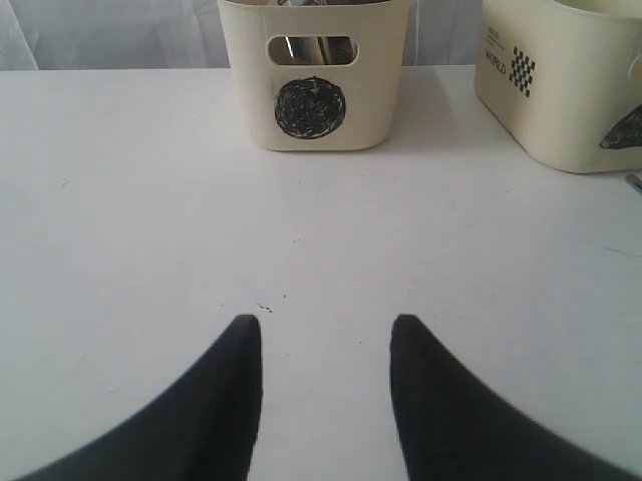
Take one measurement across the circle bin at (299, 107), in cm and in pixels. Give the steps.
Actual size ~ 15.3 cm
Edges: (233, 75), (398, 75)
Apparent size = 398 - 233 = 165 px
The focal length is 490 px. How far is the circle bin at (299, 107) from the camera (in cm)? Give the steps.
Distance from the camera = focal length * actual size / apparent size = 490 * 15.3 / 165 = 45.4 cm
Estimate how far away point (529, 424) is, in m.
0.075
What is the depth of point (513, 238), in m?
0.386
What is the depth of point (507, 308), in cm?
32.9
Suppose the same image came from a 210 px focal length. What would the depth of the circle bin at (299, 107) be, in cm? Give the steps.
Distance from the camera = focal length * actual size / apparent size = 210 * 15.3 / 165 = 19.5 cm
